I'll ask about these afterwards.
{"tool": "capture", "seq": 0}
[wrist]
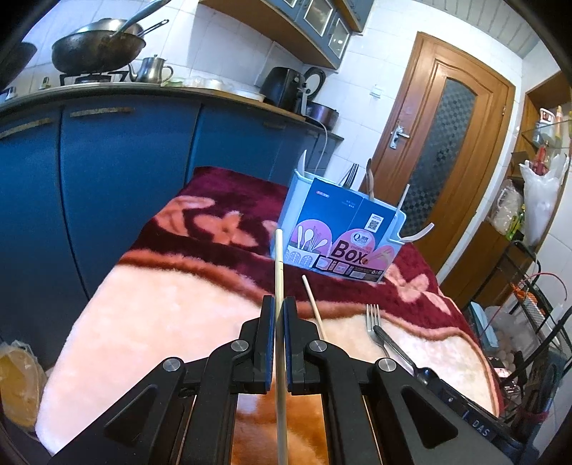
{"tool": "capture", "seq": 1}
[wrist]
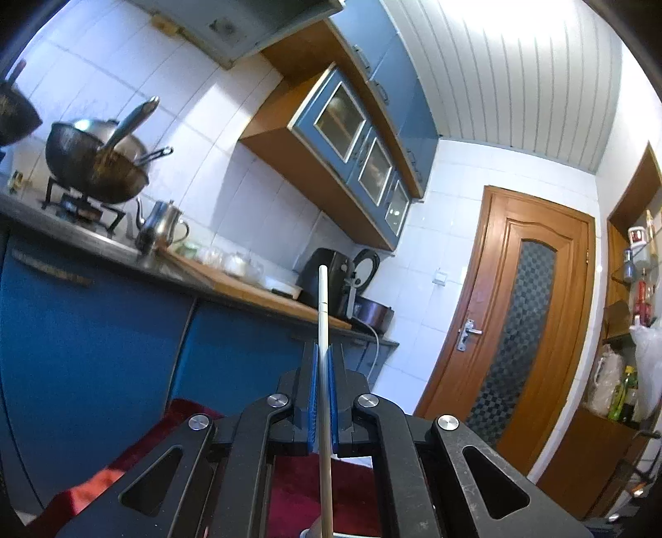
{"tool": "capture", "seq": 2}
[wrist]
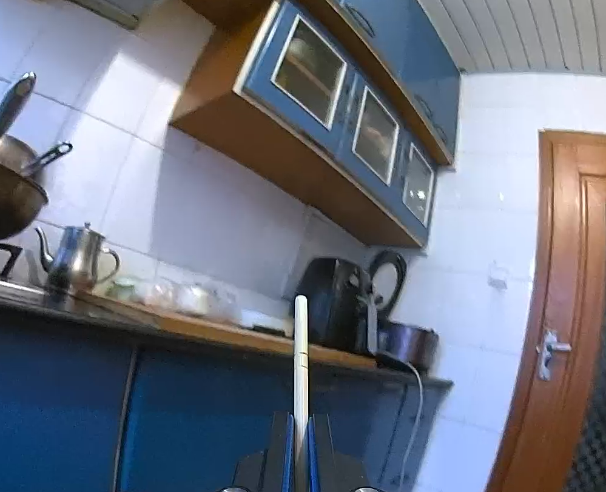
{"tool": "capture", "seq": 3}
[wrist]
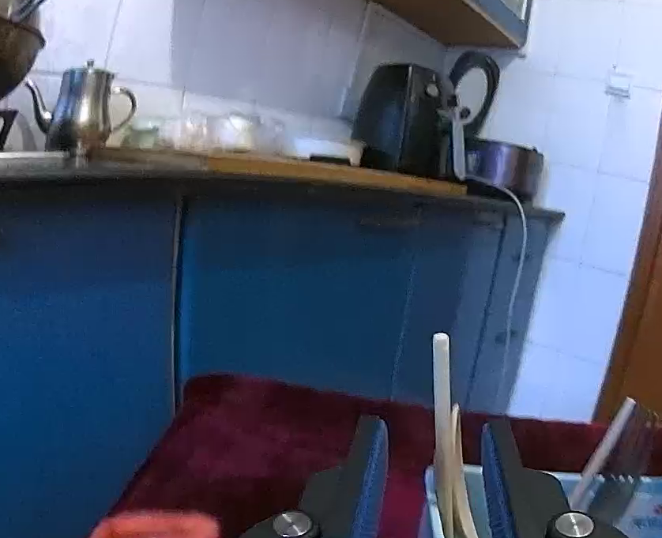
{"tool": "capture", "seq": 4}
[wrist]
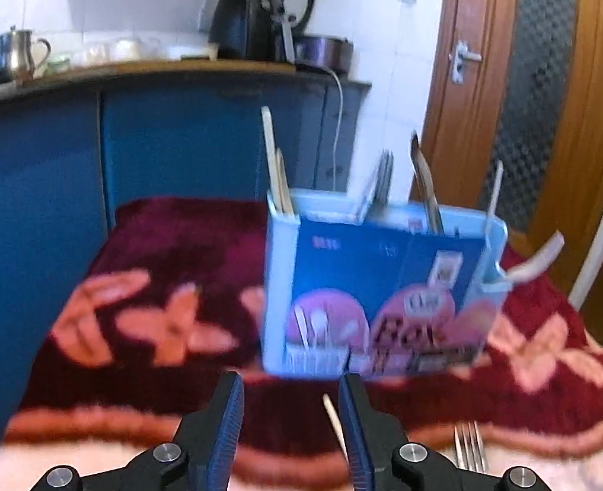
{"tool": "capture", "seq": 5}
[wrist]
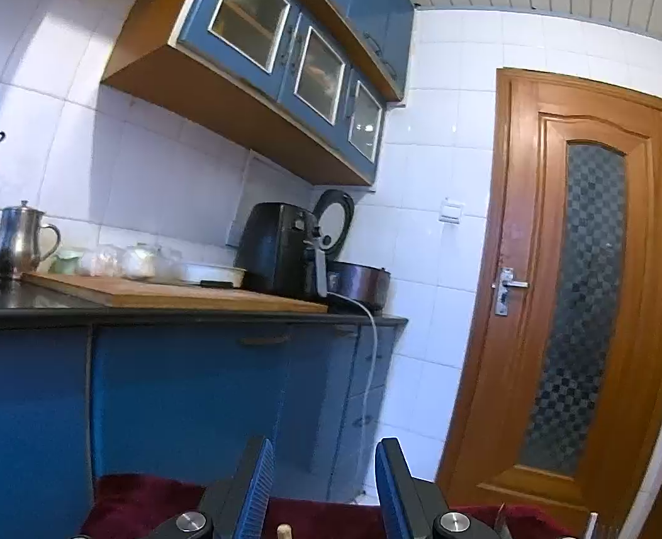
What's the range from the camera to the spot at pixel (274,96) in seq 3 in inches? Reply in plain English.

The camera is 46.0 in from the spot at pixel (274,96) in seq 3.

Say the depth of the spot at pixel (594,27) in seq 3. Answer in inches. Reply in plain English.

Depth: 50.2 in.

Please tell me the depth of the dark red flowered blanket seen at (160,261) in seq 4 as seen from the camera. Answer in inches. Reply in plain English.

Its depth is about 14.2 in.

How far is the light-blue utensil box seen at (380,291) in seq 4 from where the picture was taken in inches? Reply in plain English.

The depth is 8.8 in.

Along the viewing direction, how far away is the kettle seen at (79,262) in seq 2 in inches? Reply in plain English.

Depth: 28.6 in.

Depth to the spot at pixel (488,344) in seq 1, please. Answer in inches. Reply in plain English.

That's 45.7 in.

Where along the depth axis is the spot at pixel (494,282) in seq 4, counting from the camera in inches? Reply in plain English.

About 10.2 in from the camera.

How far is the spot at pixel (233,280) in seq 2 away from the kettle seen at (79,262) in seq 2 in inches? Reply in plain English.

I get 21.3 in.

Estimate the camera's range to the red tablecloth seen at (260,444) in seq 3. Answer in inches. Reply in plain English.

The red tablecloth seen at (260,444) in seq 3 sits about 14.3 in away.

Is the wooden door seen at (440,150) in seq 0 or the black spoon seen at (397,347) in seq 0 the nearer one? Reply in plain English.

It looks like the black spoon is nearer.

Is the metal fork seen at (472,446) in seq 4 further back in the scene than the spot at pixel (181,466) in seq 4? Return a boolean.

true

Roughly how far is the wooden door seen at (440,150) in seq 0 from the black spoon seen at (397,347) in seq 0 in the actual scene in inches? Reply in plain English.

That's roughly 60.0 in.

